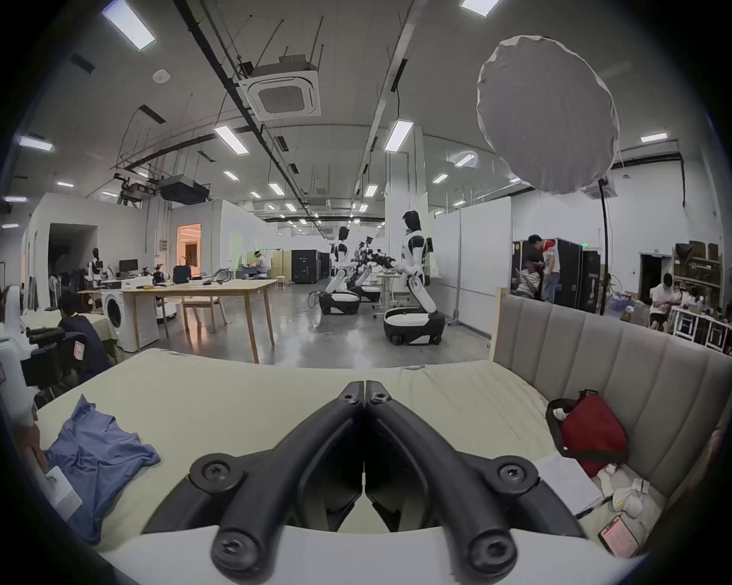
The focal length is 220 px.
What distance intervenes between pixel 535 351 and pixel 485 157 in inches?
328.44

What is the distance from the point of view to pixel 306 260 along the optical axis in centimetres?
791.9

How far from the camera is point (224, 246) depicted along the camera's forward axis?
594.2 cm

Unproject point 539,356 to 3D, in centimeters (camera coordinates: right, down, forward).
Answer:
(66.8, 24.6, 63.4)

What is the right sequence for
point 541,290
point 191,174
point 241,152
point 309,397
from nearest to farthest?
point 309,397 < point 541,290 < point 241,152 < point 191,174

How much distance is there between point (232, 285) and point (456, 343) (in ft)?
8.213

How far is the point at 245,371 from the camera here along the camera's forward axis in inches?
32.79

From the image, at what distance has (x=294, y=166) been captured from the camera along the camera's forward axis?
7.524 meters

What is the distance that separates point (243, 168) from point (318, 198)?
3.434 meters

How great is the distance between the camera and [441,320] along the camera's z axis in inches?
93.57

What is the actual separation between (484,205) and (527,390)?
255.5cm

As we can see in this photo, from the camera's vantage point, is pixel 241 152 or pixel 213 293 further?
pixel 241 152

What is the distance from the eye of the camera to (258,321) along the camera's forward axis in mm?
3317

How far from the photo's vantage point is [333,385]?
2.630ft

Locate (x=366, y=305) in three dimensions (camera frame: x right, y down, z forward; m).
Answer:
(0.017, 0.279, 4.678)

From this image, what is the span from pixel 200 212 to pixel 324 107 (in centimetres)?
504.8

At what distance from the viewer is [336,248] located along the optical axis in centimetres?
361.9

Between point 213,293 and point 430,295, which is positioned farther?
point 430,295

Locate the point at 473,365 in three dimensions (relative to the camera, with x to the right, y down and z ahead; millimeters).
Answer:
(520, 352, 927)

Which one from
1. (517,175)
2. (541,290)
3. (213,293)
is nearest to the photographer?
(517,175)

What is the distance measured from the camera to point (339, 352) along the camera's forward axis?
7.291ft

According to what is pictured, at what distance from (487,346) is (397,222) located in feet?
14.342
